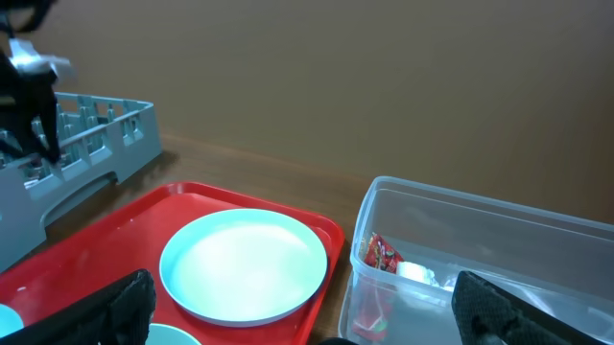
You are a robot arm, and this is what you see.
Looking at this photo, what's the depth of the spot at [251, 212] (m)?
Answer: 0.433
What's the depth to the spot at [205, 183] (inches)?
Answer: 21.4
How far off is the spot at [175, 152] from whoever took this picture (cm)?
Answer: 65.2
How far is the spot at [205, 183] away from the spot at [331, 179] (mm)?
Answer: 232
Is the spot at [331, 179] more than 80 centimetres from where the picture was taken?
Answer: no
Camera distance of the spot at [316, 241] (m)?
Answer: 0.390
